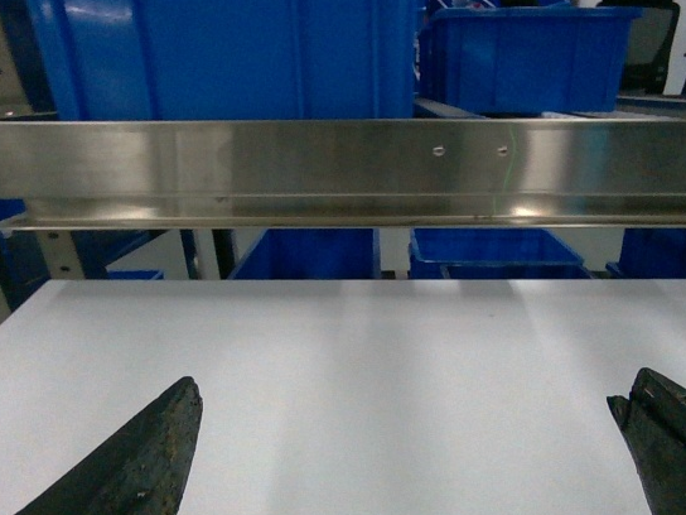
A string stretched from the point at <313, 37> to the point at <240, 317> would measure 27 cm.
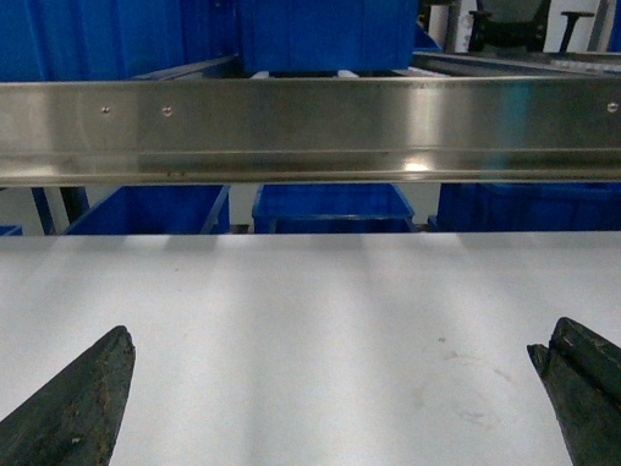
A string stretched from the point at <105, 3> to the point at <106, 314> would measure 33 cm.
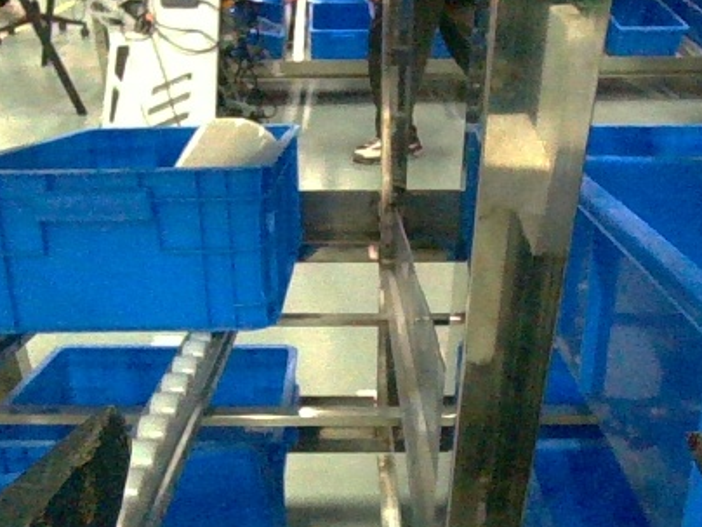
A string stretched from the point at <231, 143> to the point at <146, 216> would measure 33 cm.
